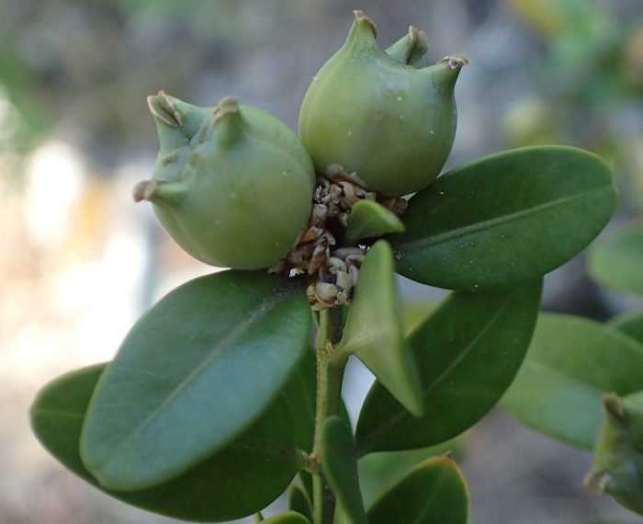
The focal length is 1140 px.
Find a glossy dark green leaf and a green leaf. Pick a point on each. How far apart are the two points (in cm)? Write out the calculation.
Glossy dark green leaf: at (194, 376), depth ≈ 5.4 cm
Green leaf: at (194, 485), depth ≈ 5.9 cm
Gap in the image plane ≈ 0.6 cm
Depth gap = 5.9 - 5.4 = 0.5 cm
Distance = √(gap in the image plane² + depth gap²) = √(0.6² + 0.5²) = 0.8 cm
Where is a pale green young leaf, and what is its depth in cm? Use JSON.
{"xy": [382, 330], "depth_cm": 4.9}
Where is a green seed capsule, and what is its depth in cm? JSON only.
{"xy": [382, 112], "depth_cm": 5.6}
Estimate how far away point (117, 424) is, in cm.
5.2
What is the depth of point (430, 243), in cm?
6.0
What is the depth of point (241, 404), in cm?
5.2
